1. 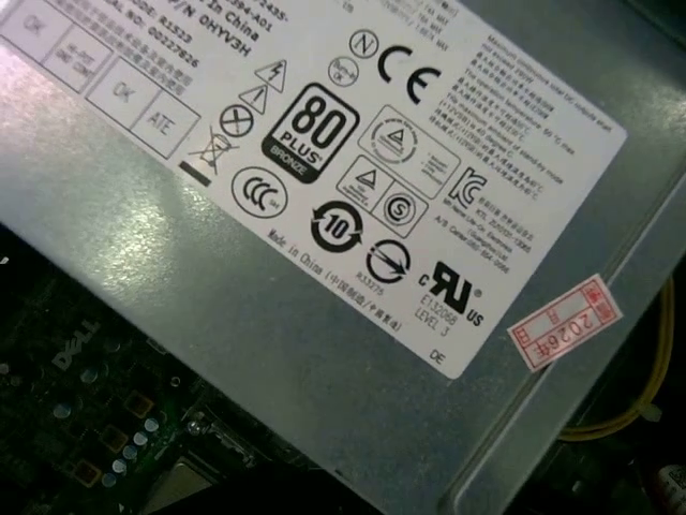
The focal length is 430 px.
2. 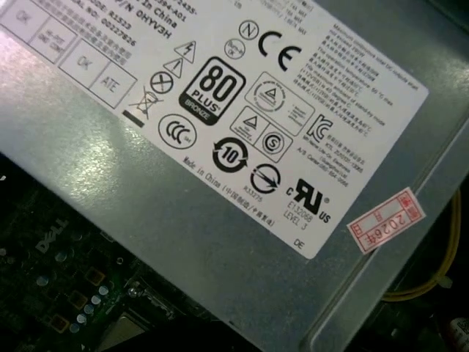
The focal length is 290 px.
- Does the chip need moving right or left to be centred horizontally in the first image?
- Right.
